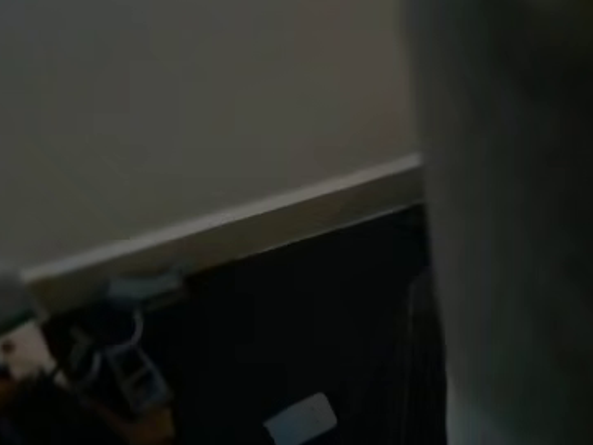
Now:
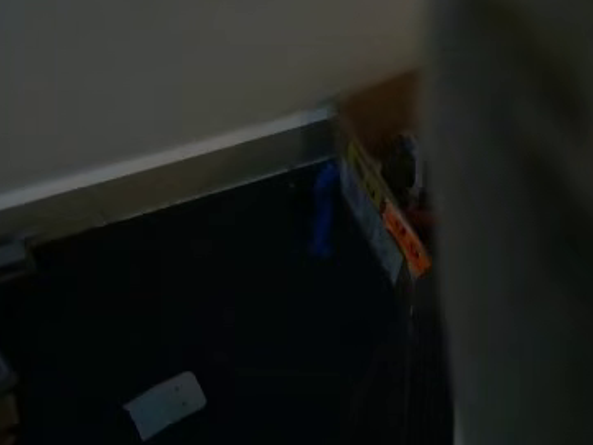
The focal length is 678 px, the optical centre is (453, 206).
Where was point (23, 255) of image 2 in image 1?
[179, 283]
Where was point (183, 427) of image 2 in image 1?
out of view
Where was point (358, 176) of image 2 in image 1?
hidden
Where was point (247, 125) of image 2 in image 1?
[372, 165]
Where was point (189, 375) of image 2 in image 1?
[321, 396]
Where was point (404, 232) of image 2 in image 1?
hidden
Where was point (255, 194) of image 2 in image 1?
[377, 228]
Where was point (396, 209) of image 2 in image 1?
hidden
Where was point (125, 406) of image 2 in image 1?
[265, 423]
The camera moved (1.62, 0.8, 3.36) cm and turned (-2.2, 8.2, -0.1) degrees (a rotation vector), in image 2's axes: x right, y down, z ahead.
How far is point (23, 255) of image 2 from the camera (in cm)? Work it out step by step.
In image 1: (179, 283)
Lens distortion: small
Corrected for the turn = (179, 283) rotated by (2.2, -8.2, 0.1) degrees = (60, 261)
Disparity in x = 60 - 23 = 37 px
Pixels from centre = 60 - 453 = -393 px
Depth = (focal length · move right - pixels from centre · move ahead) / disparity = (678 · 1.62 - (-393) · 3.36) / 37 = (1098.36 - (-1320.48)) / 37 = 2418.84 / 37 = 65.4 cm
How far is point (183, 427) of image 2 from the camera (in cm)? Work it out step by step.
In image 1: out of view, so can't triangulate
Estimated depth ≈ 64.0 cm
